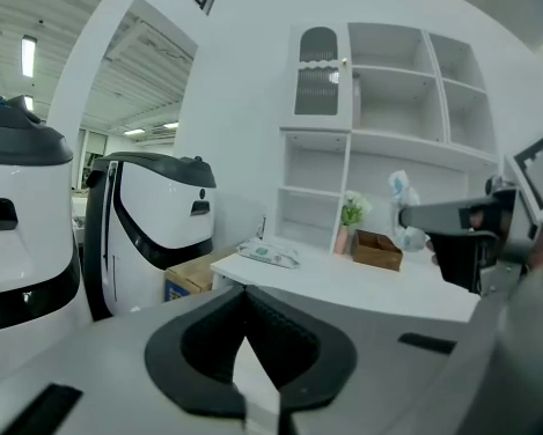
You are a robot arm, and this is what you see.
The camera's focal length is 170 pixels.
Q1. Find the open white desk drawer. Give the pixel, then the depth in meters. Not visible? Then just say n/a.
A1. n/a

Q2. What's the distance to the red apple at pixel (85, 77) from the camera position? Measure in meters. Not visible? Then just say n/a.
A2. n/a

Q3. Can you tell if the surface at (164, 139) is more than 8 m away from the camera? (yes/no)
A3. No.

Q4. Find a desk. Give the pixel, then the depth in meters. Not visible? Then just say n/a.
A4. (362, 279), 0.512 m

Q5. Could you estimate how far the surface at (155, 237) is from the camera? Measure in meters.
A5. Roughly 0.596 m.

